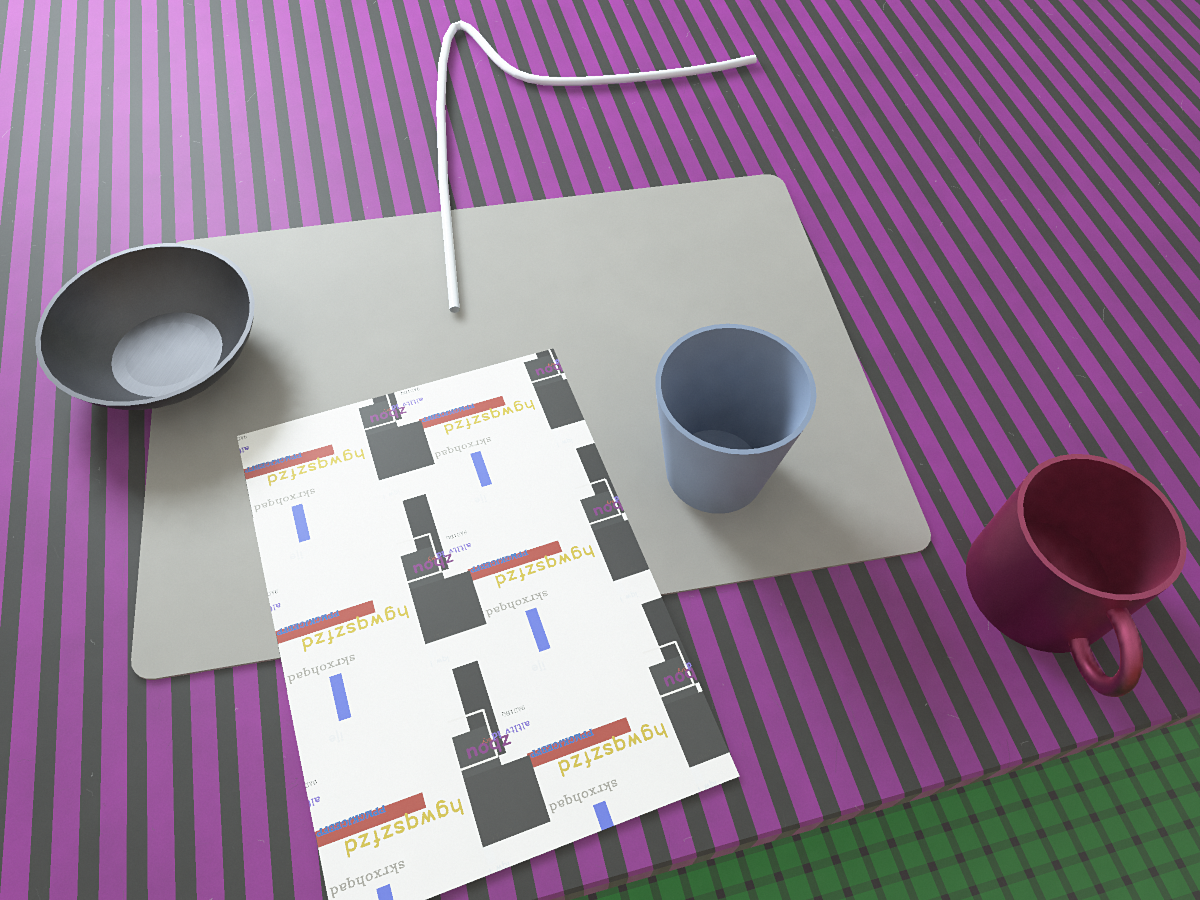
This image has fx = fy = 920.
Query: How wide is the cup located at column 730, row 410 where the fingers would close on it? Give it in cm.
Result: About 8.4 centimetres.
